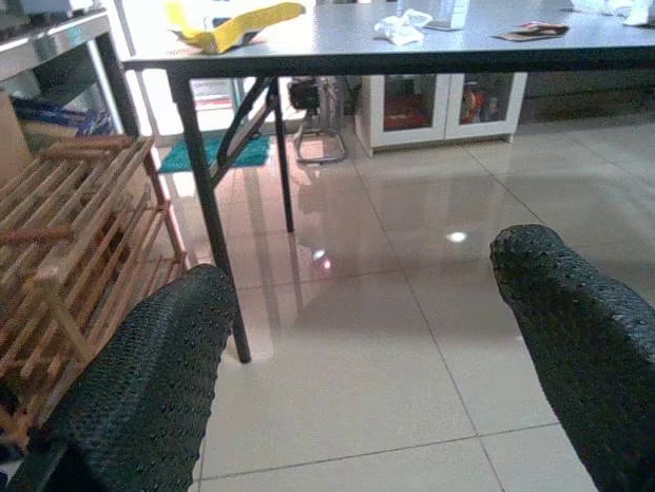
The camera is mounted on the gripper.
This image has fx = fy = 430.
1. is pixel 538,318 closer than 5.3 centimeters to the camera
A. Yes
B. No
B
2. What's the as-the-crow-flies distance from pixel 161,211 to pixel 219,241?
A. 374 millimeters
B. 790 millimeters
A
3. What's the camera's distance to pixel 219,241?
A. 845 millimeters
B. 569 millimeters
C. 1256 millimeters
A
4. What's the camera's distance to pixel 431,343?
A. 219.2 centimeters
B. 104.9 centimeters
B
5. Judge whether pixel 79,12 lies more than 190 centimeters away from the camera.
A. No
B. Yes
A
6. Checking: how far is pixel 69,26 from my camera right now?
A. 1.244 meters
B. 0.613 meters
A
